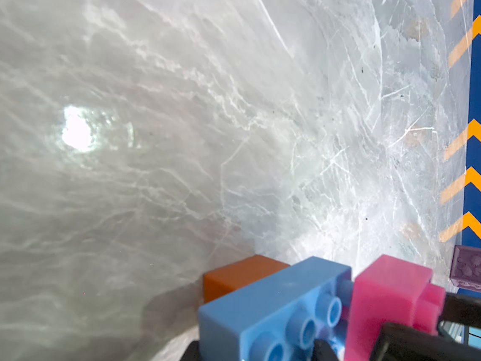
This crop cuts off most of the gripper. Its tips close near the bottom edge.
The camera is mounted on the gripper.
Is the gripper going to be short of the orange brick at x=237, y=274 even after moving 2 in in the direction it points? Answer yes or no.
no

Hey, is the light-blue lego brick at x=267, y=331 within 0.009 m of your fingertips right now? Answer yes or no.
no

